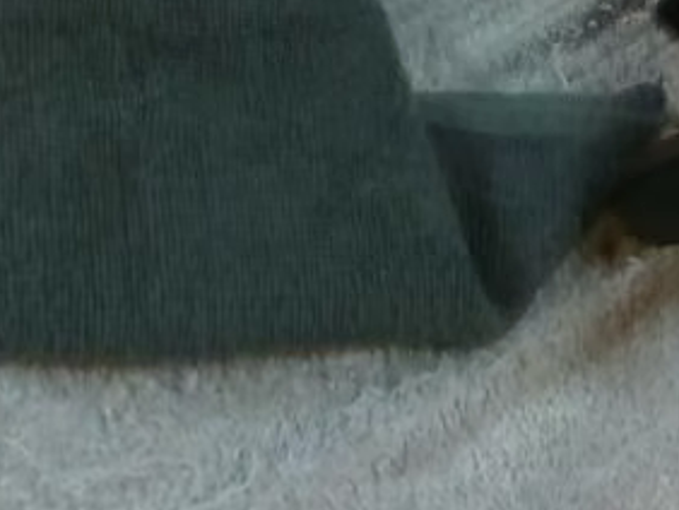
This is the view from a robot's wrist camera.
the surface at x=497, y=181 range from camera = 35.6 cm
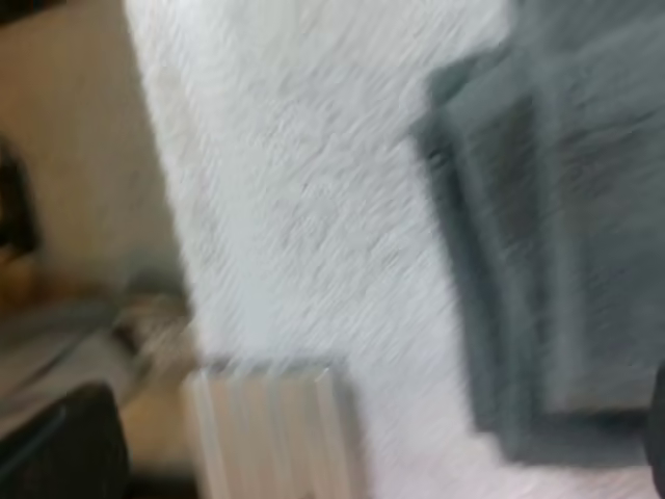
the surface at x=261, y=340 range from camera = 23.9 cm
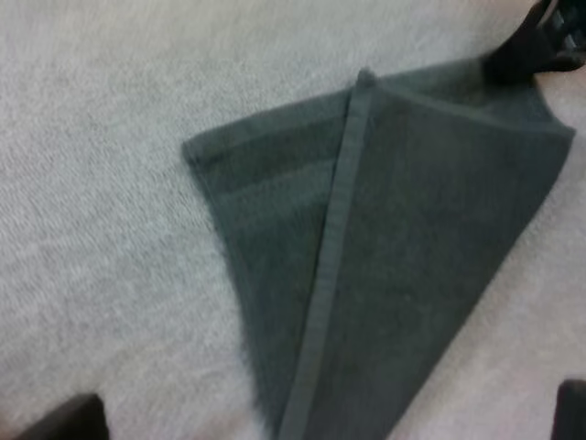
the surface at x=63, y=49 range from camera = 32.5 cm
